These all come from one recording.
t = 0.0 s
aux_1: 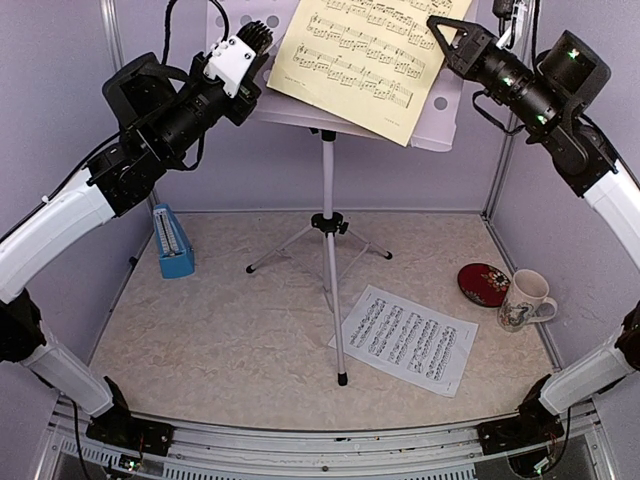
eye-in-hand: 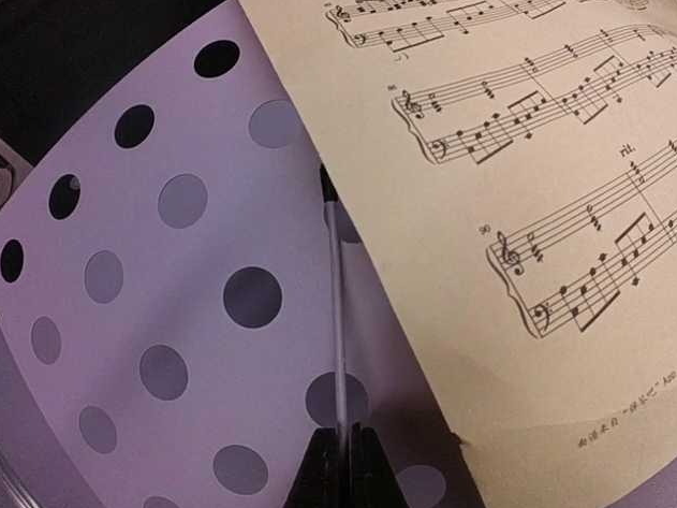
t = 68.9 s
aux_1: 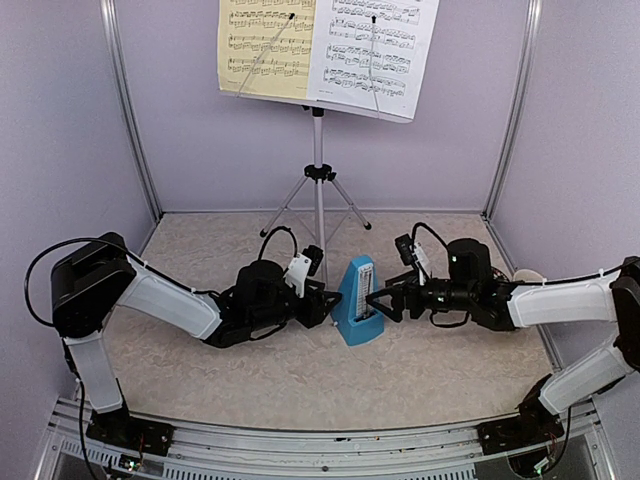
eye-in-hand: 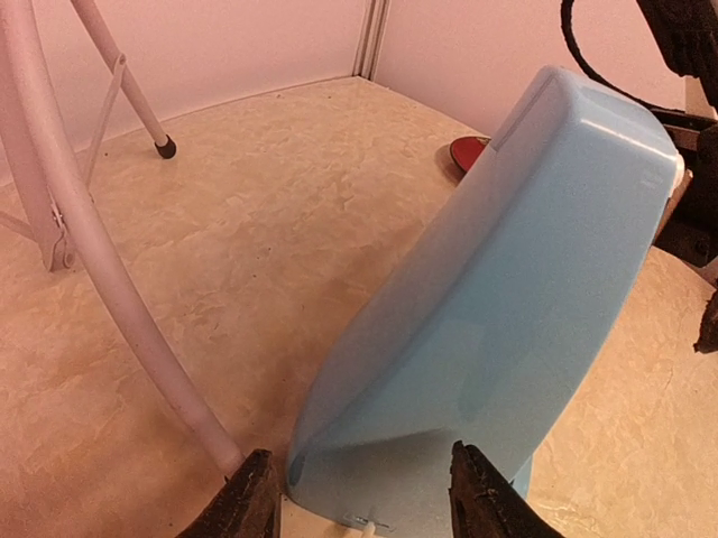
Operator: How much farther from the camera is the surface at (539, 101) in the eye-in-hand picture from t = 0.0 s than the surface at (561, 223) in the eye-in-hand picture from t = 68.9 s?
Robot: 2.0 in
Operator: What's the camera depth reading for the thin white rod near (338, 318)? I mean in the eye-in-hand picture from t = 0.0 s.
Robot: about 4.7 in
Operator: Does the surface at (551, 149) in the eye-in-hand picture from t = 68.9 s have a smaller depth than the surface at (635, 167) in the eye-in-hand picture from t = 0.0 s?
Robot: yes
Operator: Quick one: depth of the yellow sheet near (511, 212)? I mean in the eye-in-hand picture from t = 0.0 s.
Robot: about 4.5 in
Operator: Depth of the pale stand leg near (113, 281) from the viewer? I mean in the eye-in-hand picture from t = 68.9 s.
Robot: about 4.5 in
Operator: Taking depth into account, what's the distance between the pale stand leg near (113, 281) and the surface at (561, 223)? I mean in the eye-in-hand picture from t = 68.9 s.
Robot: about 5.1 in
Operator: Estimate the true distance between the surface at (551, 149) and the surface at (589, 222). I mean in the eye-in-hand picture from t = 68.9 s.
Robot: about 0.6 in
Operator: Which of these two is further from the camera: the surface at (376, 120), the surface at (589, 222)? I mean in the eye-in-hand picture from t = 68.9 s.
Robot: the surface at (376, 120)
